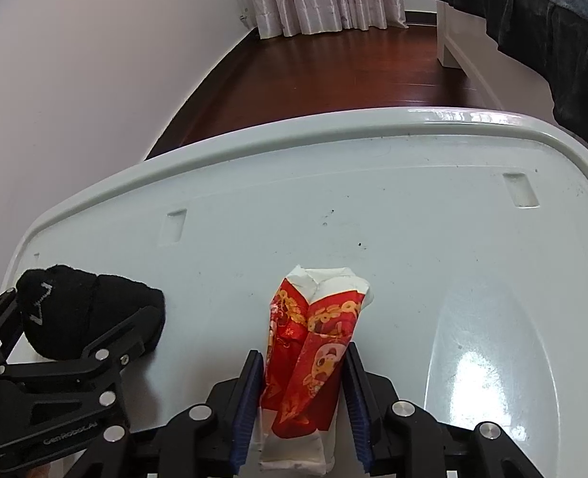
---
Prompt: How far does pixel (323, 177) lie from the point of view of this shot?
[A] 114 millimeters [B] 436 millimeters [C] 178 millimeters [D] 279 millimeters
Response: C

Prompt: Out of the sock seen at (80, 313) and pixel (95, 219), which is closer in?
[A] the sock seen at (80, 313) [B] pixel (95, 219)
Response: A

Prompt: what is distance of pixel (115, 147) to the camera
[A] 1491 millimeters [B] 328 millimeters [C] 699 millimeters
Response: C

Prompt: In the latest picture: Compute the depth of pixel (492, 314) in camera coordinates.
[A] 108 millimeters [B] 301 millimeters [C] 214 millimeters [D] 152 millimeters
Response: A

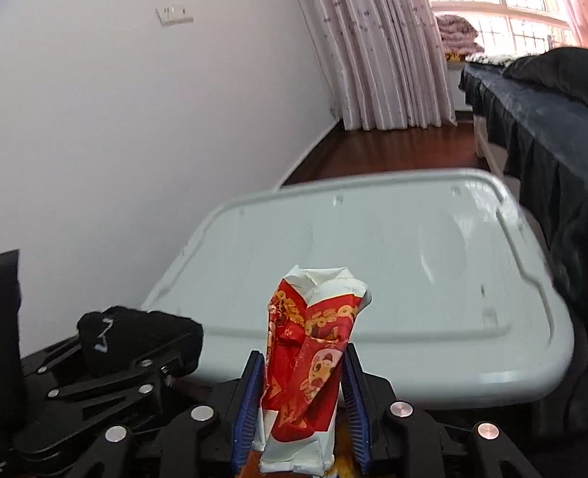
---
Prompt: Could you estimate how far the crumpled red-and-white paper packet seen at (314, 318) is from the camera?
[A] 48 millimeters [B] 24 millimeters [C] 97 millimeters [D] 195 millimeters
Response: C

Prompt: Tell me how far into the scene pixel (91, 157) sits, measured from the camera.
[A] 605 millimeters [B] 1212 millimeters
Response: A

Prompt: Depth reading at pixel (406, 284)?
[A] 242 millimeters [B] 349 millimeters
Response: B

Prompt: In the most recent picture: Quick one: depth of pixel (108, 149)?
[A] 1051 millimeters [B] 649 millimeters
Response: B

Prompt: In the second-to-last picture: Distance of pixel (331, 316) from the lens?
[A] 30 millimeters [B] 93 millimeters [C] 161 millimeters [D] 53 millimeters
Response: B

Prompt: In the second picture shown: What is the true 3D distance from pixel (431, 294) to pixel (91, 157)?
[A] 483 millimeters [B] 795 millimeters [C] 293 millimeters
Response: B

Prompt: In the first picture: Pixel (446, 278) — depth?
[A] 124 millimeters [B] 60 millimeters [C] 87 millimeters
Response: A

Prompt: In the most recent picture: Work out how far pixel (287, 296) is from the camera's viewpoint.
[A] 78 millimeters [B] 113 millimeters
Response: B

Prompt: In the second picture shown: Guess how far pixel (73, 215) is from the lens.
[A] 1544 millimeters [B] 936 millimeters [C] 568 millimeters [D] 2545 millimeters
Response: C

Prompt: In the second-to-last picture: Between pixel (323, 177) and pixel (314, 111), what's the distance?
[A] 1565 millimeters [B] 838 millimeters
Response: B

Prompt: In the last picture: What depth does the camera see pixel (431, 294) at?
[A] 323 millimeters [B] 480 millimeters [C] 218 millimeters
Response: A

